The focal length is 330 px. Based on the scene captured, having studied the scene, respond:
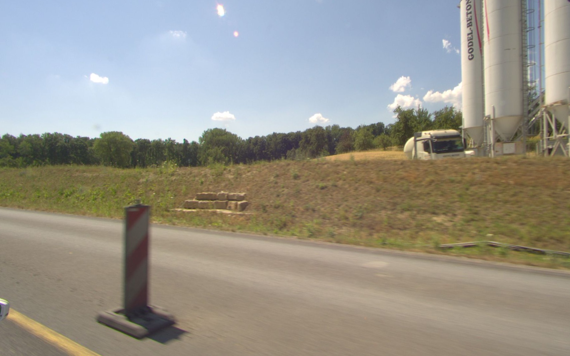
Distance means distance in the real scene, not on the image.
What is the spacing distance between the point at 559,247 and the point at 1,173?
4661cm

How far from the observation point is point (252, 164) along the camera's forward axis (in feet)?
59.5

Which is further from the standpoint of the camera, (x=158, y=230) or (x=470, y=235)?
(x=158, y=230)

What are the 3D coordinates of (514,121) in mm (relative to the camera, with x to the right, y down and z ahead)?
(17607, -4192, 24358)

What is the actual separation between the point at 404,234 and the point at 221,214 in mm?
7782

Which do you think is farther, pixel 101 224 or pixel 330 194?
pixel 330 194

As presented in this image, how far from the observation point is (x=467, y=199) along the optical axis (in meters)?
10.2

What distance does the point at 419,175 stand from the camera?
12.1 metres

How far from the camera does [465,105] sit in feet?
101

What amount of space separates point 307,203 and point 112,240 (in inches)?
272

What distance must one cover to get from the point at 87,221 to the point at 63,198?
13.3 metres

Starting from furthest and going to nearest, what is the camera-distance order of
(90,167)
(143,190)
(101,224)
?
(90,167) → (143,190) → (101,224)

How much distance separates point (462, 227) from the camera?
9.18 metres

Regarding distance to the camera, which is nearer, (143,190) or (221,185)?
(221,185)

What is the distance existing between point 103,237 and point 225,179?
882cm

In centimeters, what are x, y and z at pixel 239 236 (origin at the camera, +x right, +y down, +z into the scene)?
(-122, 150, 886)

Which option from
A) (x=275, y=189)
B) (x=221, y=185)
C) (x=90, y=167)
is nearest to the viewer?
(x=275, y=189)

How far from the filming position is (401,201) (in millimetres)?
11227

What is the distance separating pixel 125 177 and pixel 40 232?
13.7m

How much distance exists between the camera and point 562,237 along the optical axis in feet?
25.9

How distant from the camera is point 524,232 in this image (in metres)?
8.36

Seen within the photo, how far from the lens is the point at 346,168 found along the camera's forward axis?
14336 millimetres

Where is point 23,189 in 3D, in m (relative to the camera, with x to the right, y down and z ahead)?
(-21.04, 0.94, 27.28)
